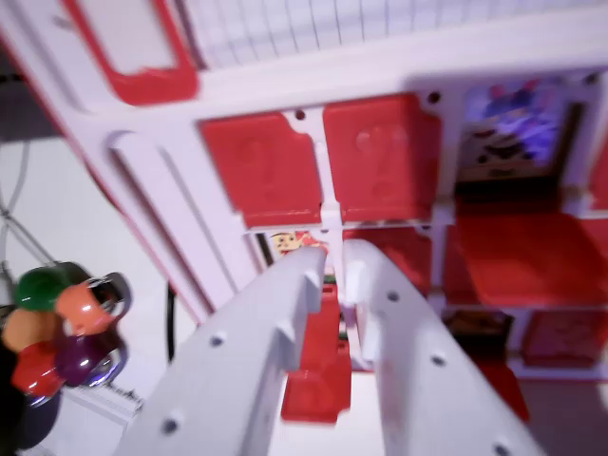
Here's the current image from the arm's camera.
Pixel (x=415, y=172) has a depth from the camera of 87 millimetres.
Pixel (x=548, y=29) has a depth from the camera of 63 millimetres.
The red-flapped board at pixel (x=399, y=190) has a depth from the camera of 91 millimetres.
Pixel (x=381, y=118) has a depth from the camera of 79 millimetres.
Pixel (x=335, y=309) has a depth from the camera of 120 millimetres.
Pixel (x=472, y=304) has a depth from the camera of 114 millimetres.
